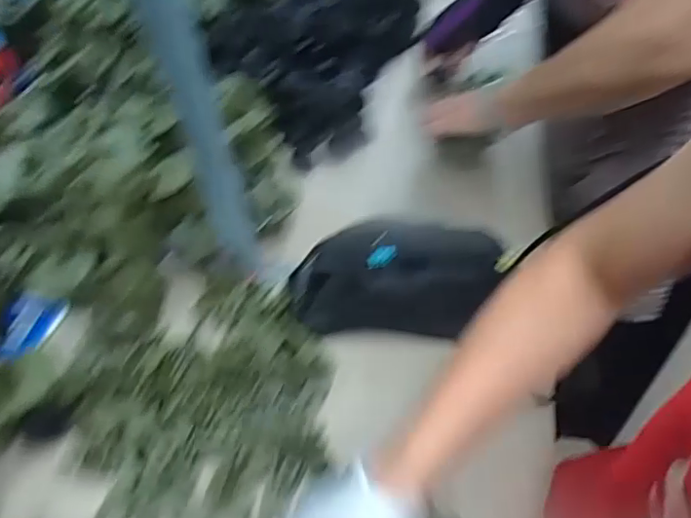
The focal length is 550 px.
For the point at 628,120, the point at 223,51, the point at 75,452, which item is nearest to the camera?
the point at 75,452

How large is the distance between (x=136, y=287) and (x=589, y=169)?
22.29 inches

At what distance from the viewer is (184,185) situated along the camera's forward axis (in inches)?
24.09

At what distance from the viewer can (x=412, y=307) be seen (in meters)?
0.600

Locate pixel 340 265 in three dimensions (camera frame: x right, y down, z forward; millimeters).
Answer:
(-6, 7, 603)

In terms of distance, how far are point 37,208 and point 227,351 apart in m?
0.291

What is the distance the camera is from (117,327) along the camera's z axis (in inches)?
25.09

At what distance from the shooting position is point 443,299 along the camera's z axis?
0.598 metres

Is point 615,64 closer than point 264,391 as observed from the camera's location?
Yes

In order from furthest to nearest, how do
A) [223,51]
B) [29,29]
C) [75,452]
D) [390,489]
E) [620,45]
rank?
[29,29] → [223,51] → [75,452] → [620,45] → [390,489]

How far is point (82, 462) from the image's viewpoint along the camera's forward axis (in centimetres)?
53.0

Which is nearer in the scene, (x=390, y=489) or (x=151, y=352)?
(x=390, y=489)

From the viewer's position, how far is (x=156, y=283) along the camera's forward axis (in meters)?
0.635

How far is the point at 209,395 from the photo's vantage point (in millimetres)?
560

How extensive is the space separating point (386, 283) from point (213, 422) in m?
0.227

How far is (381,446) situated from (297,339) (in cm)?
23.3

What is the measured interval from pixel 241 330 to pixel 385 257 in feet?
0.577

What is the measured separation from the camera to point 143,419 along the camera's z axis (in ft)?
1.786

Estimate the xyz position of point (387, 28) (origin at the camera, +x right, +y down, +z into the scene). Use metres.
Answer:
(0.072, -0.401, 0.967)

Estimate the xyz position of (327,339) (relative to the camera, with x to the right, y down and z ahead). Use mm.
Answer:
(-19, 87, 600)

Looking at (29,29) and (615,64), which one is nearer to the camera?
(615,64)

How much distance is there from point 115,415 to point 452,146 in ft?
1.768

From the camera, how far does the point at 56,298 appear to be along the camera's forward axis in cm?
65.5
